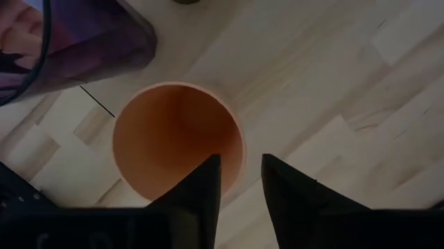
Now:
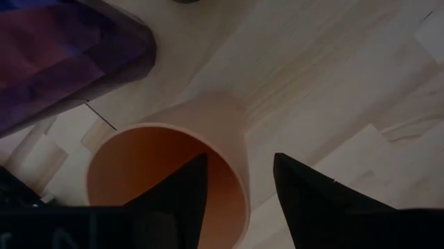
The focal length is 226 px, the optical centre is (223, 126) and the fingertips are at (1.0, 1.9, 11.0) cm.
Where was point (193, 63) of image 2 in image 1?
[189, 56]
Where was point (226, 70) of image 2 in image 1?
[218, 62]
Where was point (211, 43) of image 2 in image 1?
[206, 39]
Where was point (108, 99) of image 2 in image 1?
[107, 87]
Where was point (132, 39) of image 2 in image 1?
[140, 31]
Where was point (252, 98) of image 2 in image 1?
[239, 88]
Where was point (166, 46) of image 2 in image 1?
[165, 41]
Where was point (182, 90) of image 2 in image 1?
[178, 79]
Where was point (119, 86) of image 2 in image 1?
[121, 73]
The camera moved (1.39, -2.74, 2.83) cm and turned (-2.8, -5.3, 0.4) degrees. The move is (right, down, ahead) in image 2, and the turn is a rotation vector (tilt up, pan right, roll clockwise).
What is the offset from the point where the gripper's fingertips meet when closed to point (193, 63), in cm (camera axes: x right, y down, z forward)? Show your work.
Same point in image 1: (189, 56)
Lens distortion: small
With the camera's turn undone = (189, 56) rotated by (2.8, 5.3, -0.4) degrees = (209, 45)
Disparity in y = 45 - 63 = -18 px
Pixels from centre = 45 - 126 = -81 px
Depth = (focal length × move down - pixels from centre × move ahead) / disparity = (226 × (-2.74) - (-81) × 2.83) / (-18) = (-619.24 - (-229.23)) / (-18) = -390.01 / (-18) = 21.7 cm
Right of the camera = (x - centre x) × depth / focal length = (193 - 223) × 21.7 / 226 = -2.9 cm
Down from the camera = (y - centre y) × depth / focal length = (63 - 126) × 21.7 / 226 = -6.0 cm
Offset = (right, down, depth) - fingertips = (-2.9, -6.0, 21.7) - (1.0, 1.9, 11.0) = (-3.9, -7.9, 10.7) cm
Between the fingers? no
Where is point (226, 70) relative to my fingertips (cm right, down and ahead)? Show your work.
Same point in image 1: (218, 62)
Lens distortion: small
With the camera's turn undone = (218, 62) rotated by (2.8, 5.3, -0.4) degrees = (239, 50)
Disparity in y = 50 - 70 = -20 px
Pixels from centre = 50 - 126 = -76 px
Depth = (focal length × move down - pixels from centre × move ahead) / disparity = (226 × (-2.74) - (-76) × 2.83) / (-20) = (-619.24 - (-215.08)) / (-20) = -404.16 / (-20) = 20.2 cm
Right of the camera = (x - centre x) × depth / focal length = (226 - 223) × 20.2 / 226 = 0.3 cm
Down from the camera = (y - centre y) × depth / focal length = (70 - 126) × 20.2 / 226 = -5.0 cm
Offset = (right, down, depth) - fingertips = (0.3, -5.0, 20.2) - (1.0, 1.9, 11.0) = (-0.7, -6.9, 9.2) cm
Between the fingers? no
